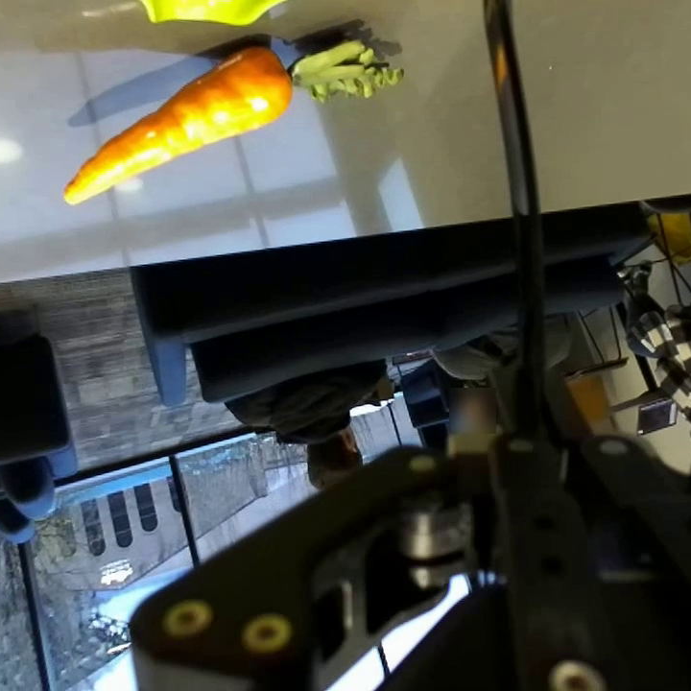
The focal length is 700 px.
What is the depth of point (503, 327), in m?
2.31
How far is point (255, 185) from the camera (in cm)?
54.8
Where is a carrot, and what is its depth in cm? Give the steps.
Pixel: (238, 97)
Endpoints: (74, 177), (286, 71)
Apparent size = √((286 - 74)² + (177 - 71)²) = 237 px
Actual size ≈ 12.9 cm
Depth = focal length × actual size / apparent size = 700 × 12.9 / 237 = 38.1 cm
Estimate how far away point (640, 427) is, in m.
4.53
